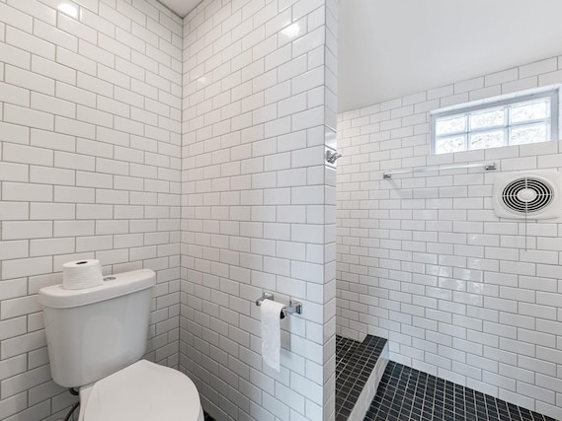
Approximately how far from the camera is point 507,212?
1.62 meters

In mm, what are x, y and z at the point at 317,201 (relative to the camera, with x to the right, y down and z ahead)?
(139, -35, 938)

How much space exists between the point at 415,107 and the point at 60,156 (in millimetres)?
2336

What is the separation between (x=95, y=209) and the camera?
110 centimetres

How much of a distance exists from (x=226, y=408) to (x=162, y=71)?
197cm

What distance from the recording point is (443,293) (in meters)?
1.80

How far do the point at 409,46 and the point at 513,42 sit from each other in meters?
0.54

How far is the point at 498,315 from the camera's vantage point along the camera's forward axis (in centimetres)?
164

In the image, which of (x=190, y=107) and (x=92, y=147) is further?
(x=190, y=107)

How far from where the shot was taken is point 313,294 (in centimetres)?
95

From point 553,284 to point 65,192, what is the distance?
8.90ft

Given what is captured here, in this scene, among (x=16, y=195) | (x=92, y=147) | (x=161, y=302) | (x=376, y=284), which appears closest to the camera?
(x=16, y=195)

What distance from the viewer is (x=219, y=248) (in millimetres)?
1277

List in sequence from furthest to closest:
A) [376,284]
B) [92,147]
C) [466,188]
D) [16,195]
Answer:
1. [376,284]
2. [466,188]
3. [92,147]
4. [16,195]

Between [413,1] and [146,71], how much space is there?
1421 mm

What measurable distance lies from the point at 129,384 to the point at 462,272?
2086 mm

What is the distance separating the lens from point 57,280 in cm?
99

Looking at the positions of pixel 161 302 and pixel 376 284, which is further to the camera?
pixel 376 284

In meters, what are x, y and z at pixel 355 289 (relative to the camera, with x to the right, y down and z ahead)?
(0.66, 0.72, 2.18)

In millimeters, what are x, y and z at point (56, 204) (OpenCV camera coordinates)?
(-997, -26, 980)

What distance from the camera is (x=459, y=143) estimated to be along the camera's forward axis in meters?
1.88

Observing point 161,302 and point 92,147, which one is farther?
point 161,302

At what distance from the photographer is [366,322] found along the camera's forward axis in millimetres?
2110
